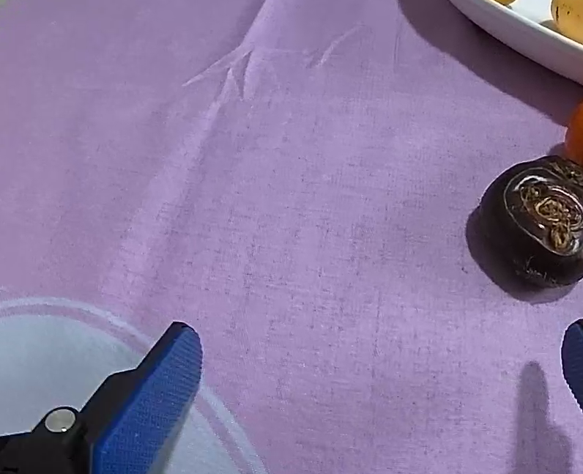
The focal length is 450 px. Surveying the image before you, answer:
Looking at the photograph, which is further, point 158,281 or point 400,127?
point 400,127

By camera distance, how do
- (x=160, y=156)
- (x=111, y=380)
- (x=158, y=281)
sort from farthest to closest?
(x=160, y=156) > (x=158, y=281) > (x=111, y=380)

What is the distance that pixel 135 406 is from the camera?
8.6 centimetres

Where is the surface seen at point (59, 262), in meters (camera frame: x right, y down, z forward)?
(-0.085, 0.011, 0.149)

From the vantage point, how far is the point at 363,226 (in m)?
0.149

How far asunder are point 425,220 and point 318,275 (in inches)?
1.64

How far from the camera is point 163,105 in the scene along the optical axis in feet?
0.636

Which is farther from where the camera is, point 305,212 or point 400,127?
point 400,127

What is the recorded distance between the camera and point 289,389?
121 millimetres

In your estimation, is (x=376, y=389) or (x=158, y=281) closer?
(x=376, y=389)

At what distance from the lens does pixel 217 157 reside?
0.172m

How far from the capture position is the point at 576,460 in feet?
0.320

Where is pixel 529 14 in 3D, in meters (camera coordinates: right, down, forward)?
(0.140, -0.135, 0.220)

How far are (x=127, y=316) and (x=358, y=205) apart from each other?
0.086 m

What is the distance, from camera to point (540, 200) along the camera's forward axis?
12.4cm

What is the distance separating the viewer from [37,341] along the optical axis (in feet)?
0.431

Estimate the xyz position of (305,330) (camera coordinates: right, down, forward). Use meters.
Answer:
(0.003, 0.027, 0.131)

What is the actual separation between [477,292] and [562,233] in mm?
33

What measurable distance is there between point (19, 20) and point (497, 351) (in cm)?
37.4

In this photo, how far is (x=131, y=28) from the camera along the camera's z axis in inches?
9.44

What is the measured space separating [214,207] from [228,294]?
3.5cm

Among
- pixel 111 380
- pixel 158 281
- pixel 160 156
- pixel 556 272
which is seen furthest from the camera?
pixel 160 156

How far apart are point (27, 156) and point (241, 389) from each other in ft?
0.482
